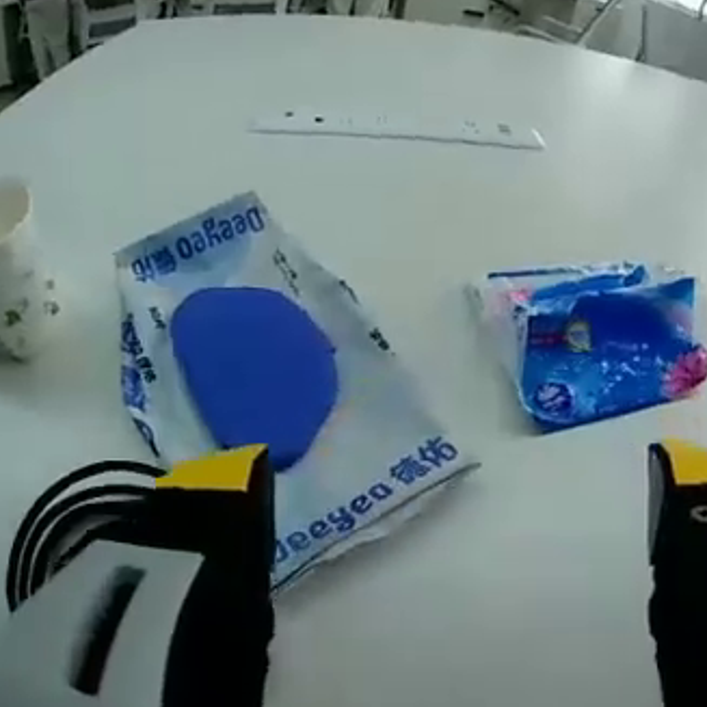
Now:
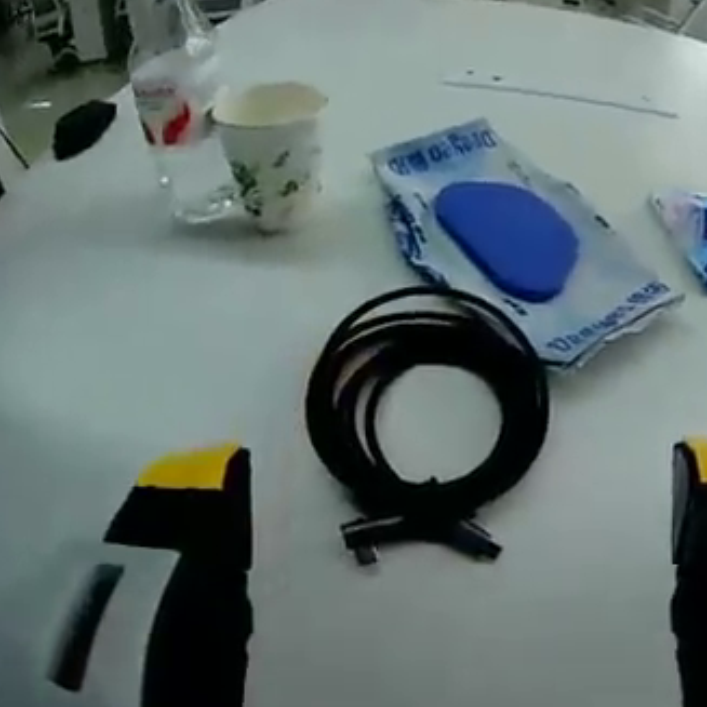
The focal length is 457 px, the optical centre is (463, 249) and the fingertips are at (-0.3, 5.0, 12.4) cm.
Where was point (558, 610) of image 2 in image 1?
out of view
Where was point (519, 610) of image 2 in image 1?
out of view
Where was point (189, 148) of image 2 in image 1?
out of view
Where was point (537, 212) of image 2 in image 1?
[291, 332]
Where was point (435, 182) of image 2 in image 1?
[178, 290]
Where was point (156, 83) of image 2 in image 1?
out of view
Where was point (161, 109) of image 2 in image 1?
out of view
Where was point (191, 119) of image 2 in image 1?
out of view
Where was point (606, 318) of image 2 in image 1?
[350, 507]
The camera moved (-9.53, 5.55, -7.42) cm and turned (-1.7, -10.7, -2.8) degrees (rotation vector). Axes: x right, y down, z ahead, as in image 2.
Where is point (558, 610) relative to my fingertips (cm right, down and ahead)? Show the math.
In image 1: out of view, so can't triangulate
Estimated depth ~ 13.3 cm
Right of the camera ~ 3.7 cm
Down from the camera ~ 14.0 cm
From the fingertips = (right, down, depth) - fingertips = (3.7, 14.0, 13.3) - (-0.3, 5.0, 12.4) = (4.0, 9.0, 0.9) cm
Between the fingers? no
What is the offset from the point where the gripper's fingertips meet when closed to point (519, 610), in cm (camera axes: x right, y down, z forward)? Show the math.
In image 1: out of view, so can't triangulate
Estimated depth ~ 13.3 cm
Right of the camera ~ 2.1 cm
Down from the camera ~ 13.8 cm
From the fingertips = (right, down, depth) - fingertips = (2.1, 13.8, 13.3) - (-0.3, 5.0, 12.4) = (2.4, 8.8, 0.9) cm
Between the fingers? no
